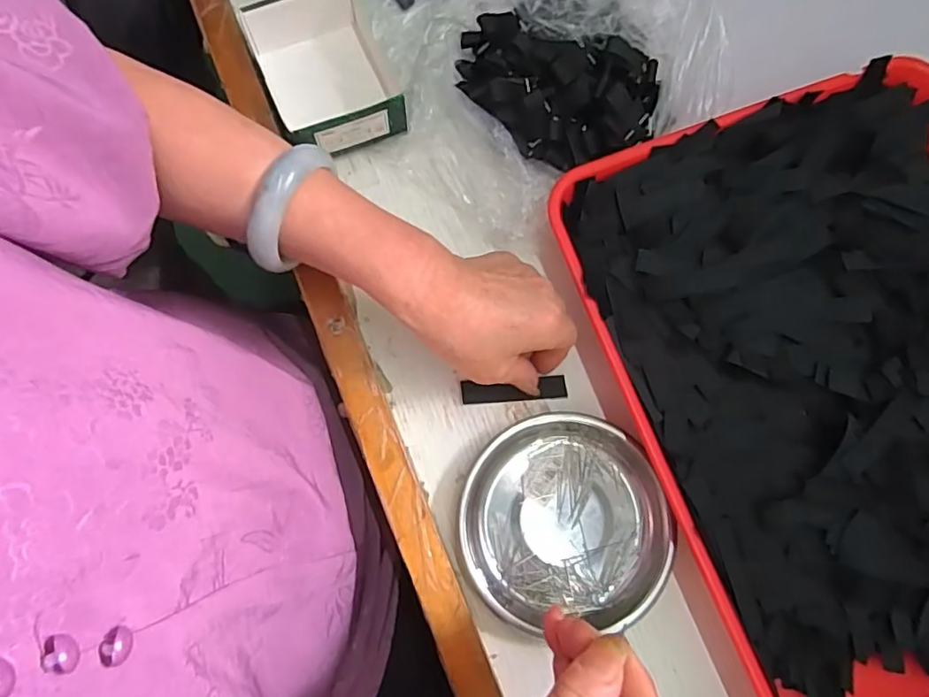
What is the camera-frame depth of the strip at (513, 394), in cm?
36.9
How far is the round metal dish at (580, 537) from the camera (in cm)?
34.8
